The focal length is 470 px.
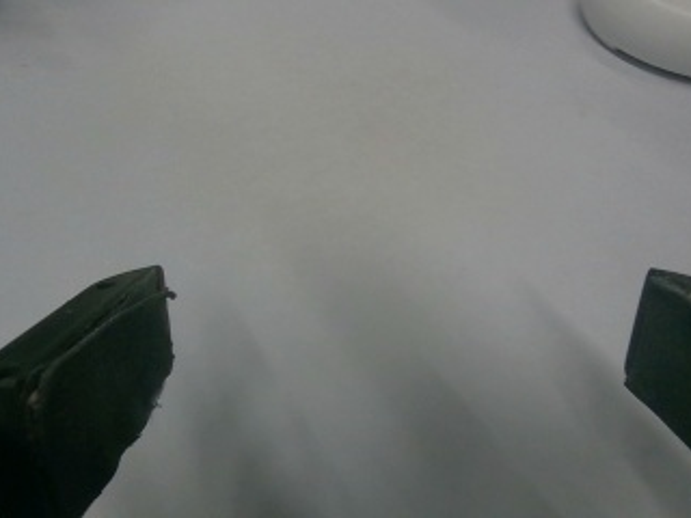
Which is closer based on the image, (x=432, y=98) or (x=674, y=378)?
(x=674, y=378)

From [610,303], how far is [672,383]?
3.15 inches

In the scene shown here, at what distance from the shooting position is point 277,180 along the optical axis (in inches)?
6.95

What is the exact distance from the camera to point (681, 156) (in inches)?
7.65

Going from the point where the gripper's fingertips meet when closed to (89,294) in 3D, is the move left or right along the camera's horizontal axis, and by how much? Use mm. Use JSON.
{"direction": "left", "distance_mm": 51}

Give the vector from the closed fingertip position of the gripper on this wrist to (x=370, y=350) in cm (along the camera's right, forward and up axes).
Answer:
(-0.2, 2.5, -1.8)

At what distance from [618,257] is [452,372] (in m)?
0.08

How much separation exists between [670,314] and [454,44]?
20.1 centimetres

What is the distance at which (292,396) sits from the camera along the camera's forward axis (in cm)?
12.9

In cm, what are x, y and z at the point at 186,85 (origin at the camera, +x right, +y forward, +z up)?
(-7.1, 20.8, 7.7)

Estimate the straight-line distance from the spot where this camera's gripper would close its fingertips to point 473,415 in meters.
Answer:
0.04

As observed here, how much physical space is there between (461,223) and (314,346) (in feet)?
0.23

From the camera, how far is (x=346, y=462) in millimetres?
119

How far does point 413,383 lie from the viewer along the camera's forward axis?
13.2 centimetres

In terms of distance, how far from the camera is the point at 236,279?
150mm

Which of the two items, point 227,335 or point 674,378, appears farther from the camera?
point 227,335

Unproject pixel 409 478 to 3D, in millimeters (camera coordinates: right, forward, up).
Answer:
(16, 118, -55)

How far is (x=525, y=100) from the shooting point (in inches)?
8.38

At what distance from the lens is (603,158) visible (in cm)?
19.2

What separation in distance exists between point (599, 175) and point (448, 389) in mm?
114

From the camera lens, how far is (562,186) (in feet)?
0.59

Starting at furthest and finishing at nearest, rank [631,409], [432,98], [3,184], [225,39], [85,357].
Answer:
[225,39] > [432,98] > [3,184] > [631,409] > [85,357]

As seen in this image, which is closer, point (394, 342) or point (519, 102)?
point (394, 342)

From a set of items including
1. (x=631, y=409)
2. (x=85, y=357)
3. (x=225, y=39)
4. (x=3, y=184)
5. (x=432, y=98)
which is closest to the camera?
(x=85, y=357)

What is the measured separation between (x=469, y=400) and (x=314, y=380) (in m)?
0.04

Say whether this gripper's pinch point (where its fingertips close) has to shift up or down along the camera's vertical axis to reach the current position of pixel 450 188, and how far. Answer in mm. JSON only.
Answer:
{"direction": "up", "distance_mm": 35}

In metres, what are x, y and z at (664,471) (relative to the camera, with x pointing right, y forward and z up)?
(0.083, 0.121, -0.055)
